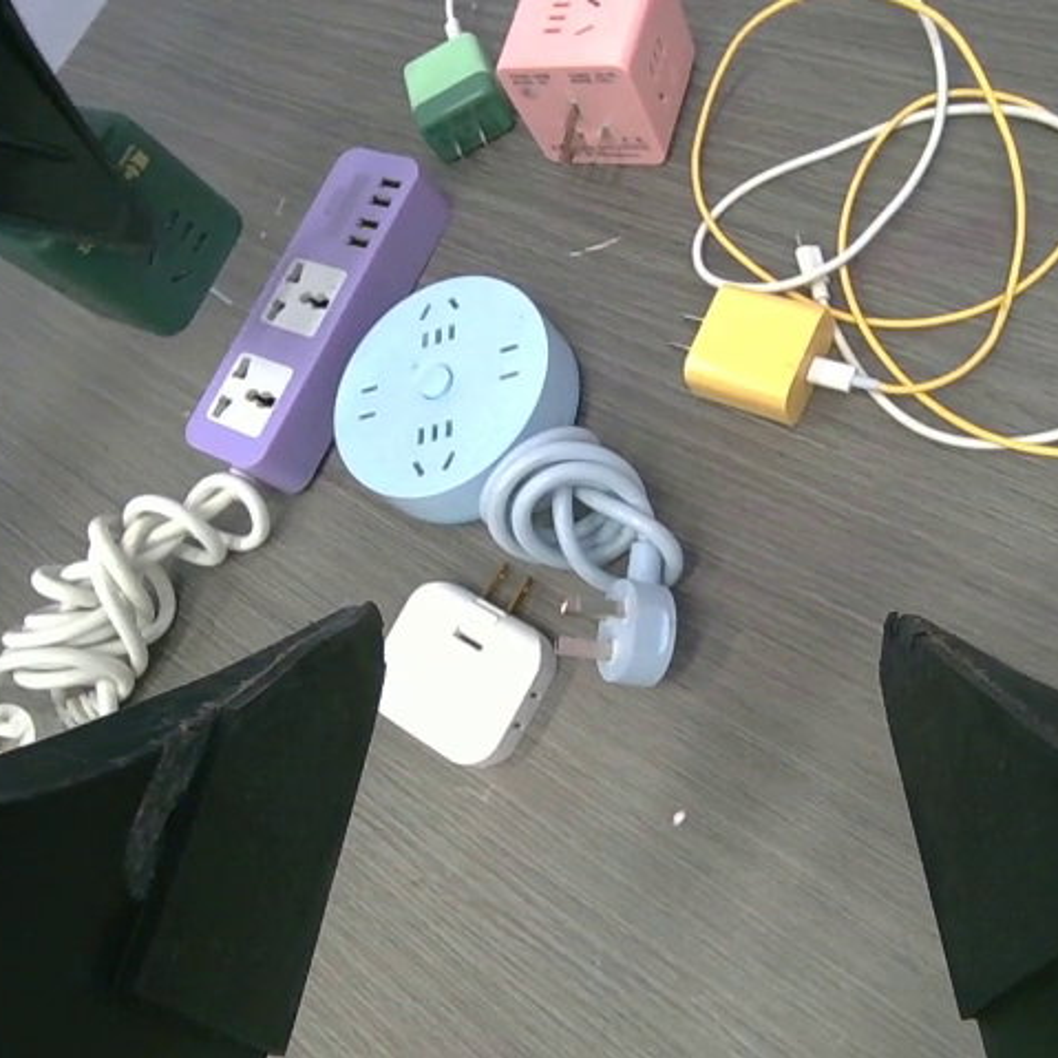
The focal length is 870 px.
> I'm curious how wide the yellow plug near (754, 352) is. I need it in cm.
Around 4.3 cm, I'd say.
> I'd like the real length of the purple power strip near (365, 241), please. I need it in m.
It measures roughly 0.157 m.
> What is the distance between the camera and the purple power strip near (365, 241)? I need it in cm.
Estimated at 38.0 cm.
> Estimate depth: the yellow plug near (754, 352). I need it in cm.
The yellow plug near (754, 352) sits about 31.0 cm away.
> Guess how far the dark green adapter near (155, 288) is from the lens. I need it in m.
Close to 0.305 m.
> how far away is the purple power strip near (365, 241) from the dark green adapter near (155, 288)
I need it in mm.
The distance is about 100 mm.
